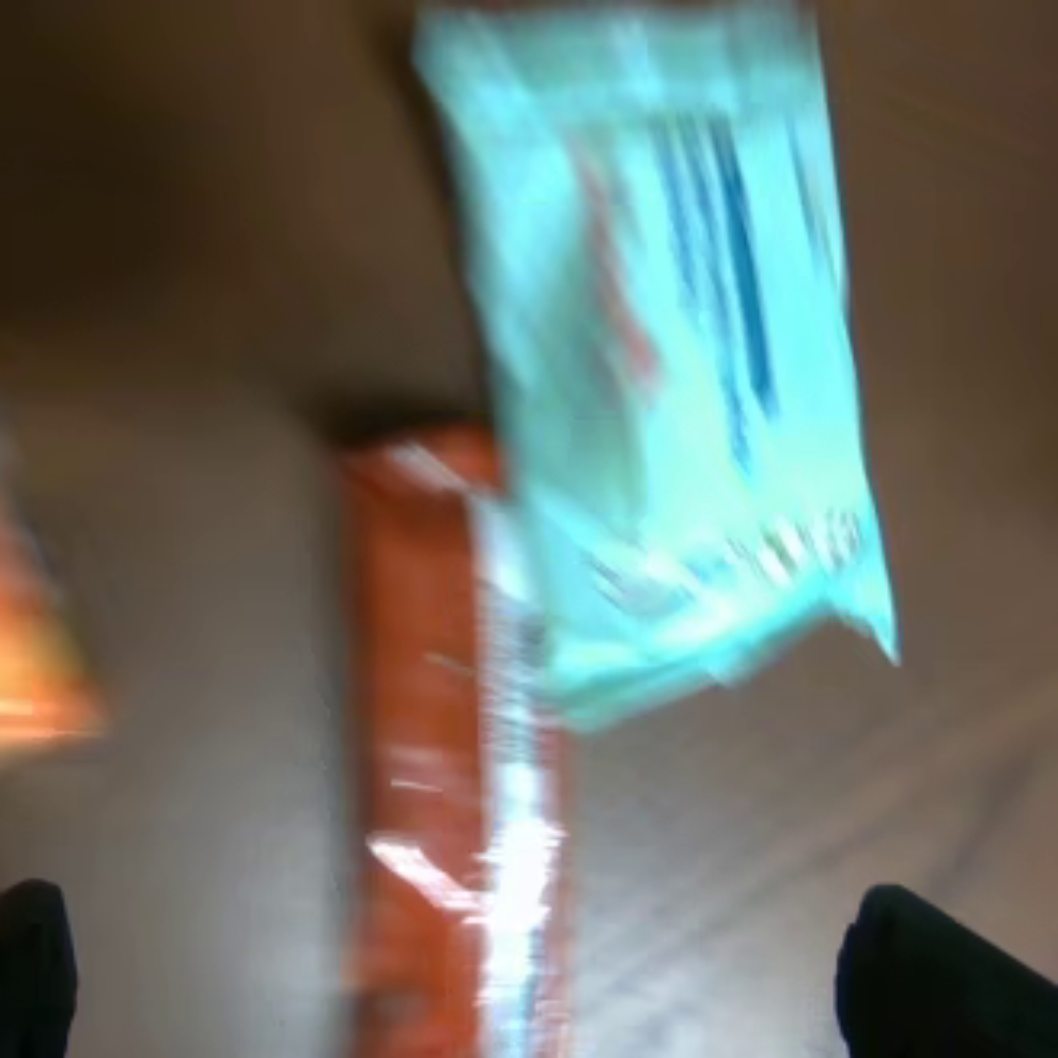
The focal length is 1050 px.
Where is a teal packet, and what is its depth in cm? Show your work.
Location: (629, 113)
Edges: (493, 374), (844, 300)
Size in pixels = √((844 - 493)² + (374 - 300)²) = 359 px
Physical size ≈ 7.2 cm
Distance = focal length × physical size / size in pixels = 1050 × 7.2 / 359 = 21.1 cm
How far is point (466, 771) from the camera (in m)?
0.209
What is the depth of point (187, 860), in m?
0.221
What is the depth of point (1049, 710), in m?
0.255
